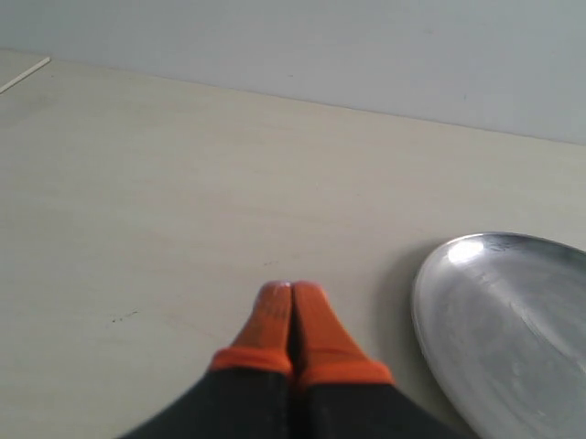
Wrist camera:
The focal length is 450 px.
Taking depth into account, what's the distance between point 407,135 and point 440,419? Answer in centimetres. Format: JSON
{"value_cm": 40.5}
Which of point 115,269 or point 251,393 is the shorter distance from the camera? Format: JSON
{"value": "point 251,393"}
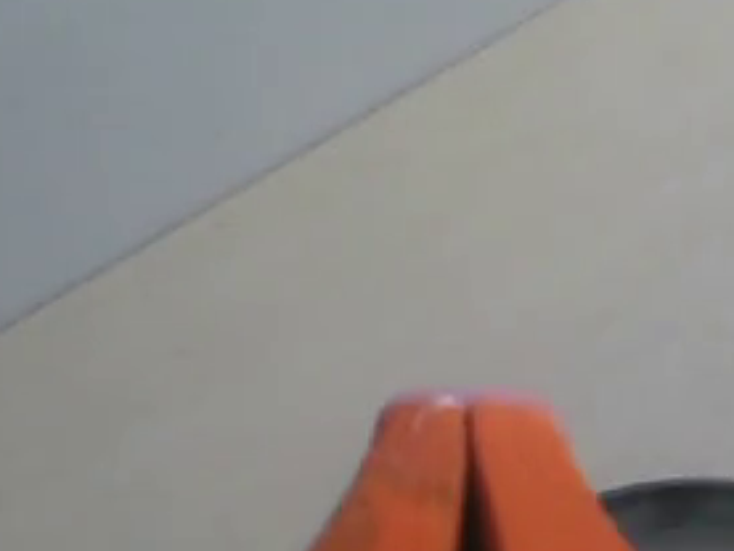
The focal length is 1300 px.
Taking depth into account, what's the distance between point 284,361 and point 372,388? Answer in centimetres. Format: JSON
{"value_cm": 5.0}
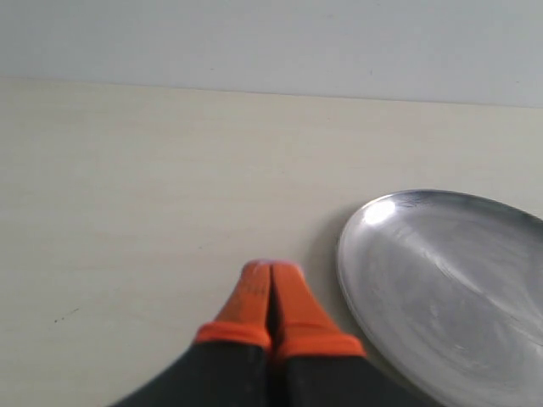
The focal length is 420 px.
Taking depth into account, what's the distance between point 135,99 and point 36,72? Answer in centimetres. Format: JSON
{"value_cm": 15.8}
